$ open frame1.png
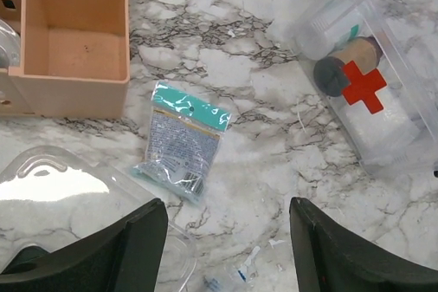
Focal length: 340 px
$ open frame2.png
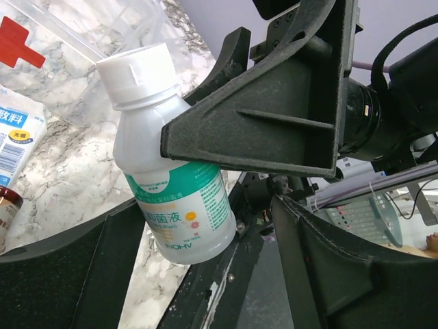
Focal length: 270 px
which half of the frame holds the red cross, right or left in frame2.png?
left
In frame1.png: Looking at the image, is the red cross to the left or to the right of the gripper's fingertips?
right
